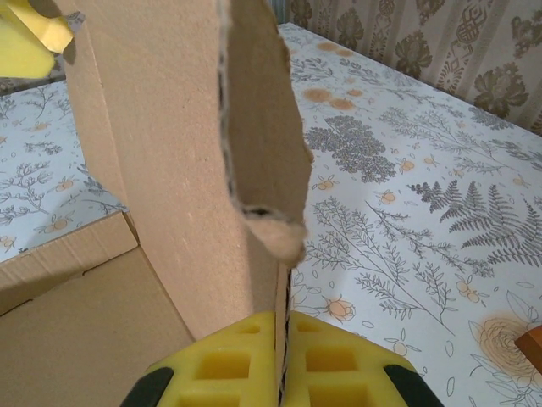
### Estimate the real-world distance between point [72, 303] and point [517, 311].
0.334 meters.

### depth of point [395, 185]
0.340 meters.

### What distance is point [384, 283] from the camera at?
0.261 meters.

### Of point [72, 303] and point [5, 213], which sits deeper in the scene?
Point [5, 213].

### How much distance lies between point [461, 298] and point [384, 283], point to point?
0.058 meters.

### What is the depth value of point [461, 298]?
0.251 meters.

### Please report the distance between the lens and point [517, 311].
0.243 meters.

